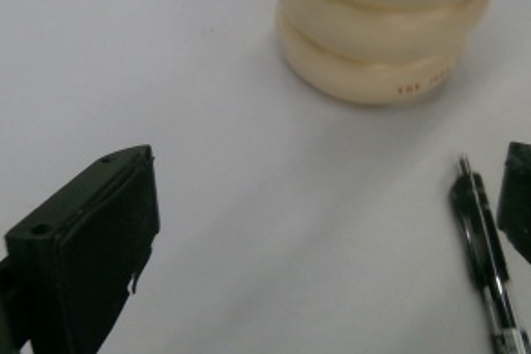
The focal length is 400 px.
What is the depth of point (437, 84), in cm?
20.2
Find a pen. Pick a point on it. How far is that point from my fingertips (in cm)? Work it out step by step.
Where the fingertips would meet: pixel (320, 165), depth ≈ 11.4 cm
Pen: pixel (468, 190), depth ≈ 18.0 cm
Forward = object depth − fingertip depth = 18.0 − 11.4 = 6.6 cm
Right of the fingertips ≈ 7.3 cm
Down from the fingertips ≈ 1.6 cm
Straight-line distance = √(forward² + right² + down²) = √(6.6² + 7.3² + 1.6²) = 10.0 cm
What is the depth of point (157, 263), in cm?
17.3
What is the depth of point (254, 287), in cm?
16.9
